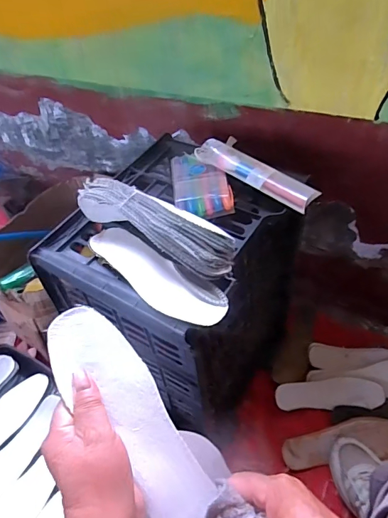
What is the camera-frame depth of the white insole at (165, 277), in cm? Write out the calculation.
Edges: (94, 235), (214, 324)
Actual span across the line of sight ≈ 18.7 cm
Span in pixels = √((214 - 94)² + (324 - 235)²) = 149 px
Focal length ≈ 420 px
Depth = focal length × actual span / span in pixels = 420 × 18.7 / 149 = 52.7 cm
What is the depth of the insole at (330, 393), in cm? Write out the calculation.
Edges: (275, 395), (384, 392)
Actual span across the line of sight ≈ 22.3 cm
Span in pixels = √((384 - 275)² + (395 - 392)²) = 109 px
Depth = focal length × actual span / span in pixels = 420 × 22.3 / 109 = 85.9 cm
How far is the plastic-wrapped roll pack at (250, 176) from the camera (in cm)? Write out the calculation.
Edges: (201, 146), (310, 203)
Actual span across the line of sight ≈ 18.3 cm
Span in pixels = √((310 - 201)² + (203 - 146)²) = 123 px
Depth = focal length × actual span / span in pixels = 420 × 18.3 / 123 = 62.5 cm
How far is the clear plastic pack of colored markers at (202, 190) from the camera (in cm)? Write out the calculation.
Edges: (193, 155), (193, 214)
Actual span across the line of sight ≈ 9.0 cm
Span in pixels = 214 - 155 = 59 px
Depth = focal length × actual span / span in pixels = 420 × 9.0 / 59 = 64.1 cm
